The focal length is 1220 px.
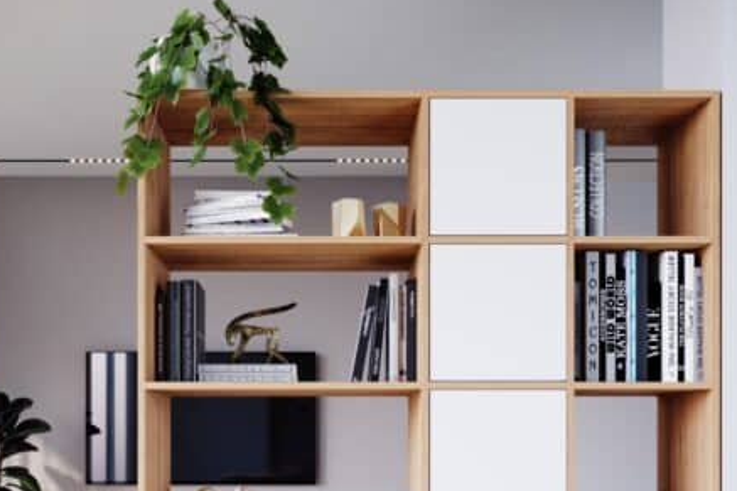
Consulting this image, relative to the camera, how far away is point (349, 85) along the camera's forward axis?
5639 millimetres

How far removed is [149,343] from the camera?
279 centimetres

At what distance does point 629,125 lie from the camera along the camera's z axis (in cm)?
310

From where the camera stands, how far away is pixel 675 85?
125 inches

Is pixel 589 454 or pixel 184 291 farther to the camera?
pixel 589 454

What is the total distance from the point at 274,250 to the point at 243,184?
16.1ft

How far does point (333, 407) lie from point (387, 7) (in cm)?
383

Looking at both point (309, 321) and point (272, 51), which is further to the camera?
point (309, 321)

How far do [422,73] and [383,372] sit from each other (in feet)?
8.79

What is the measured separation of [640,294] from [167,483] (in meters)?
1.24

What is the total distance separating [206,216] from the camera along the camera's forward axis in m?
2.87

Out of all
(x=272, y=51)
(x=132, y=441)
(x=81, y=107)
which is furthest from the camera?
(x=132, y=441)

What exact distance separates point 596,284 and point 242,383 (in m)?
0.85

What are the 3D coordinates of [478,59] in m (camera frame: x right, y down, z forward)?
(0.46, -0.78, 5.18)

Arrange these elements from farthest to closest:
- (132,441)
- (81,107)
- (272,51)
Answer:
(132,441), (81,107), (272,51)

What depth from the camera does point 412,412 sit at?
3.08 m

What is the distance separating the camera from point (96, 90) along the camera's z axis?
5656 mm

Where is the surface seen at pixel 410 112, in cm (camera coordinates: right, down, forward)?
(10, -32, 295)

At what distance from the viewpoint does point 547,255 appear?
2.80 m

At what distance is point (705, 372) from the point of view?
9.24 feet

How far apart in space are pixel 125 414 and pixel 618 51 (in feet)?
13.4

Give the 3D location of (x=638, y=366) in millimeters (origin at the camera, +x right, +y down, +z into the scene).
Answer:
(619, 279, 2826)

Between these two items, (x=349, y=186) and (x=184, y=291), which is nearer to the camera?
(x=184, y=291)
